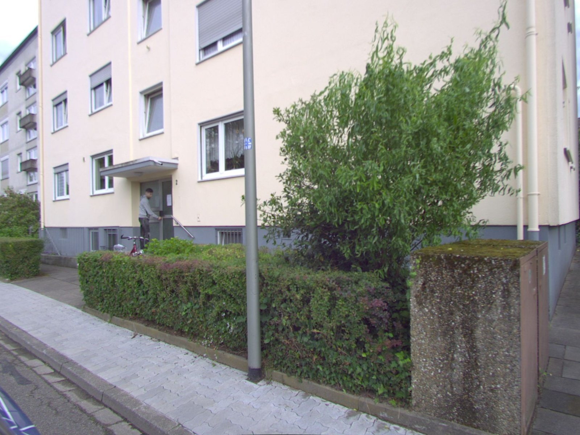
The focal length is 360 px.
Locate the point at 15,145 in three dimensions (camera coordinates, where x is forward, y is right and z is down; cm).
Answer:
(2522, -1937, -495)

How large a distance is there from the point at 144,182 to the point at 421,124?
32.1 feet

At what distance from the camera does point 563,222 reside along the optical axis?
13.8 feet

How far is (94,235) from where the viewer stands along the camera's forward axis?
12452 millimetres

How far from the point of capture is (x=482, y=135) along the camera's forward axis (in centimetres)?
282

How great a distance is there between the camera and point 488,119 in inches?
110

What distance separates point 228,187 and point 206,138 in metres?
1.63

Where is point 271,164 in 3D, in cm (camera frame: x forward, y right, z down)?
(711, -37, -101)

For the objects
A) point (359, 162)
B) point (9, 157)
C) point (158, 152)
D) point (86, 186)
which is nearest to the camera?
point (359, 162)

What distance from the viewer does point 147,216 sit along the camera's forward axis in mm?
9969

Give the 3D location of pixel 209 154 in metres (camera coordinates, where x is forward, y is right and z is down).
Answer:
(8.91, -1.99, -1.52)

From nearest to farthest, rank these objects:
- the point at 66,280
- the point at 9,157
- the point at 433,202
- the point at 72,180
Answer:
1. the point at 433,202
2. the point at 66,280
3. the point at 72,180
4. the point at 9,157

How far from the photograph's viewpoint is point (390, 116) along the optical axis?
108 inches

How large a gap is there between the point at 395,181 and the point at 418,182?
0.20 meters

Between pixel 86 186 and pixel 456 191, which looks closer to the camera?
pixel 456 191

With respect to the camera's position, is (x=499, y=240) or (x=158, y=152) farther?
(x=158, y=152)

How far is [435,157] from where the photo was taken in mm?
2766

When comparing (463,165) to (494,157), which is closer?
(463,165)

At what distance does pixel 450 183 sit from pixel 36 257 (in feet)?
33.4

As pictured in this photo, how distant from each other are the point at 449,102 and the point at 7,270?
10380 millimetres

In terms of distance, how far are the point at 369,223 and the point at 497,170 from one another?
3.94 feet

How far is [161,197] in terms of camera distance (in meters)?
10.1

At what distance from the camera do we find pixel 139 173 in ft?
31.9
